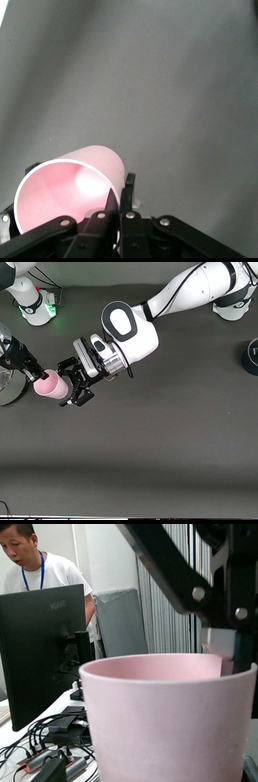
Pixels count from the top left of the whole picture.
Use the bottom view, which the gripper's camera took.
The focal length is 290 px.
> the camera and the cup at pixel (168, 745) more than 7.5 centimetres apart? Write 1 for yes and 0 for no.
1
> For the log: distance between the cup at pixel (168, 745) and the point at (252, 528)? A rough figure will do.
9 centimetres
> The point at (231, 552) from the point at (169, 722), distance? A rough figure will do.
7 centimetres
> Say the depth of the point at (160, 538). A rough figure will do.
12 centimetres
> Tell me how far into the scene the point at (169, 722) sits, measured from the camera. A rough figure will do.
9 centimetres
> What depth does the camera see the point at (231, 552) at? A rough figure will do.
11 centimetres
